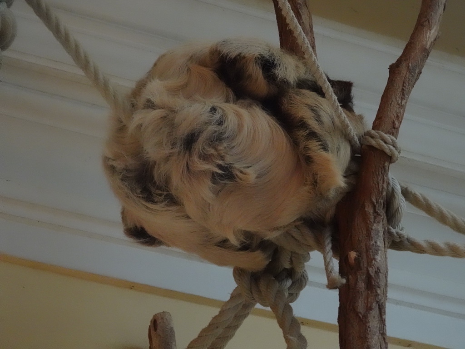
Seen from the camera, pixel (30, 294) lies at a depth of 1.381 m.
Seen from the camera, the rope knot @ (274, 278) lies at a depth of 1.054 m.
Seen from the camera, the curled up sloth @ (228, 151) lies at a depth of 0.838 m.
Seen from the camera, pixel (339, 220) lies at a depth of 0.961 m.
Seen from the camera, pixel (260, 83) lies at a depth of 0.888 m.
